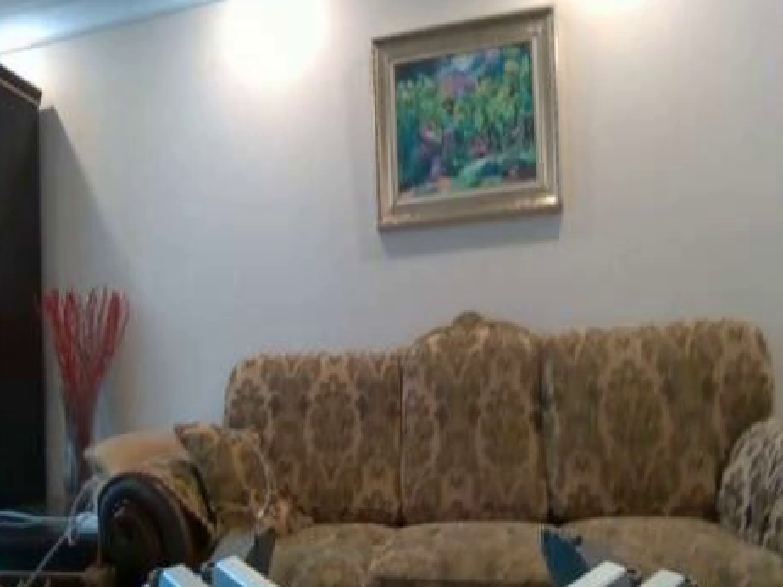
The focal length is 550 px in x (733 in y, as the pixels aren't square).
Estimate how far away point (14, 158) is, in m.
2.693
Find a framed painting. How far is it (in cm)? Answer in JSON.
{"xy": [465, 97], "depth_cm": 238.3}
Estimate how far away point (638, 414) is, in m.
1.872
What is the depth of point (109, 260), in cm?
277.1
